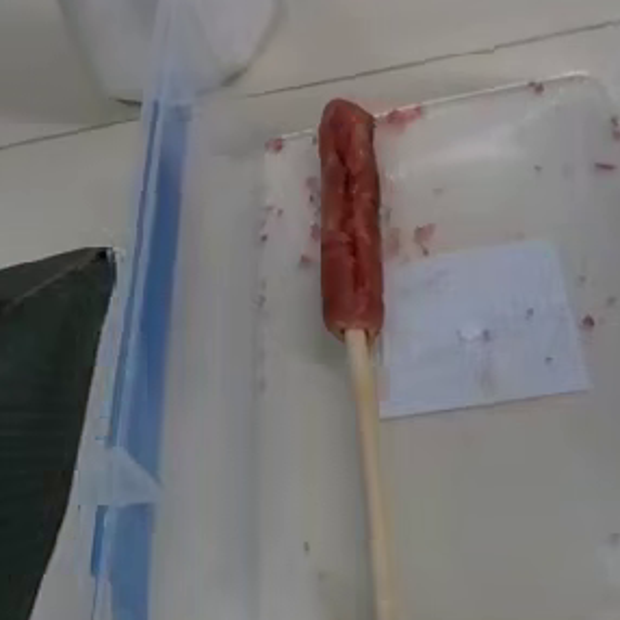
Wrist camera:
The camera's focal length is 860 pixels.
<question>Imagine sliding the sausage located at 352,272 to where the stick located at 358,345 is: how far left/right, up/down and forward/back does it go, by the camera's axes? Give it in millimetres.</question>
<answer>2 millimetres right, 19 millimetres down, 11 millimetres back</answer>
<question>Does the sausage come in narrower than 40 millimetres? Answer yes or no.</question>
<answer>yes</answer>
